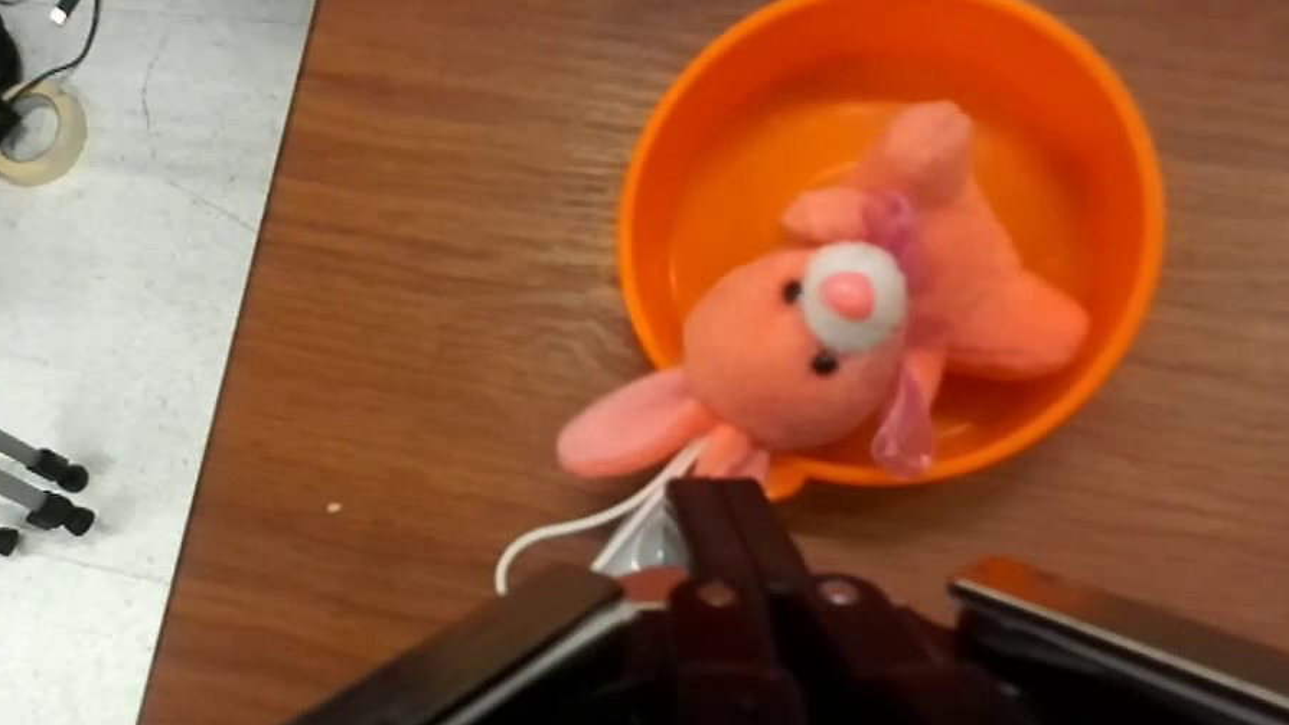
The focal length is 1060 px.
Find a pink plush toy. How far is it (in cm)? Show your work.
Position in the image: (901, 299)
Opposite edges: (744, 265), (917, 473)
Size in pixels = sqrt((917 - 744)^2 + (473 - 265)^2) = 271 px
Physical size: about 4.5 cm
Depth = focal length * physical size / size in pixels = 1060 * 4.5 / 271 = 17.6 cm
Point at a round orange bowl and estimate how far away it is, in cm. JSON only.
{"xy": [875, 43], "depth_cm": 20.2}
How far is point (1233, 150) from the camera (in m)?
0.203
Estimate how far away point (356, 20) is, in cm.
24.8
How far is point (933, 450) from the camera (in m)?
0.190
